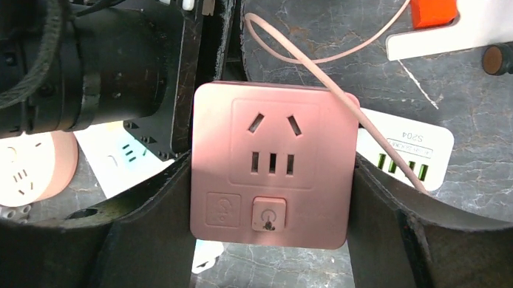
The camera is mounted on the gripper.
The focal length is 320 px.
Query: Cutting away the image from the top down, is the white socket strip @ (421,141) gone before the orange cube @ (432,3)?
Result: no
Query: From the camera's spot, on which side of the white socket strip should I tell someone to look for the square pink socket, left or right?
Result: left
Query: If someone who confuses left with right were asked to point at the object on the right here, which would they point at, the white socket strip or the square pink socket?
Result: the square pink socket
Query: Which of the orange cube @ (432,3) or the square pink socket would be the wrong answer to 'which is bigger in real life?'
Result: the orange cube
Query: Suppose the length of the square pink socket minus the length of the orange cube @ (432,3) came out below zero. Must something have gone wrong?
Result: yes
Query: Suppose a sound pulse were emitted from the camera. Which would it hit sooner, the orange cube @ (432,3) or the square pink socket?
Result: the square pink socket
